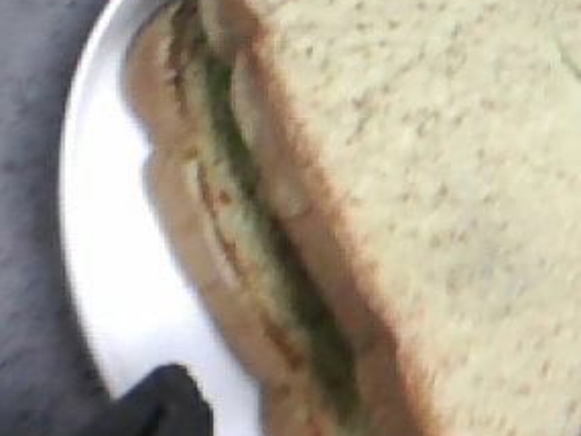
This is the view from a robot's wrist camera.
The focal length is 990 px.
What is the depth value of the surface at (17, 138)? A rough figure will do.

Roughly 22 centimeters.

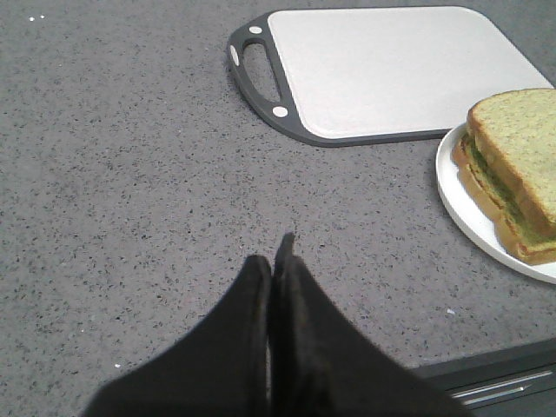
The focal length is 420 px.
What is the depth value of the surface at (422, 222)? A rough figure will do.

Roughly 36 centimeters.

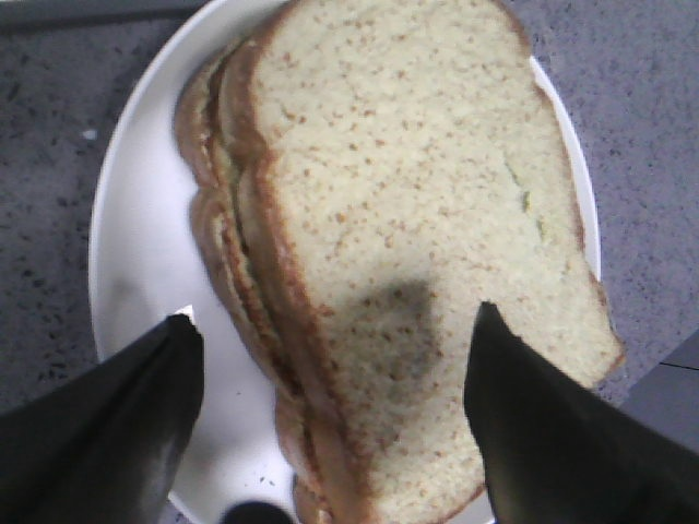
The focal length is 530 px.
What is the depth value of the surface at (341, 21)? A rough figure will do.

Roughly 13 centimeters.

